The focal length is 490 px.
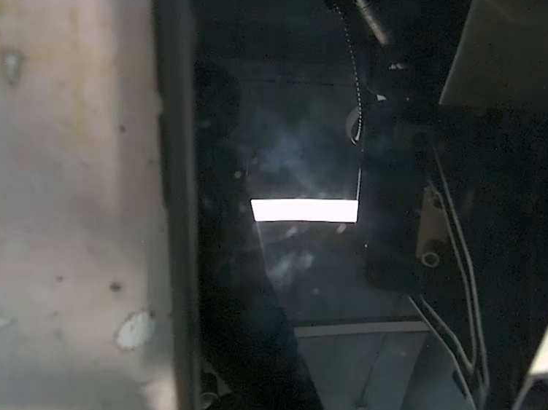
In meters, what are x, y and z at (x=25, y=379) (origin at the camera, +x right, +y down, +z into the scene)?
(-0.037, 0.024, 0.072)

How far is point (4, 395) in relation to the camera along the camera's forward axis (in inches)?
2.81

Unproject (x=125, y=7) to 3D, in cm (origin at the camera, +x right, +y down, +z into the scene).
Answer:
(-1.7, -2.1, 5.3)

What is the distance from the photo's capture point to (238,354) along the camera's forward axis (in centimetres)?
8.7

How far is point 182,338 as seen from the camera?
0.080 m

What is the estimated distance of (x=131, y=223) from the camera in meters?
0.067

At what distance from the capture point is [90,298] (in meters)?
0.070

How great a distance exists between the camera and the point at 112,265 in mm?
69

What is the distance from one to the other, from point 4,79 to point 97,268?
0.090ft

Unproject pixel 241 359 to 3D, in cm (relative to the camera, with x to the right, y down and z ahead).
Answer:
(-0.6, 2.5, 8.7)

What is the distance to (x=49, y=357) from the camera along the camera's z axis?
0.236 ft

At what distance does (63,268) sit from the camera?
0.065 meters

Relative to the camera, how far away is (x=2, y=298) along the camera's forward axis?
6.4 centimetres

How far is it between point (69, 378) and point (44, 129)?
0.039 meters
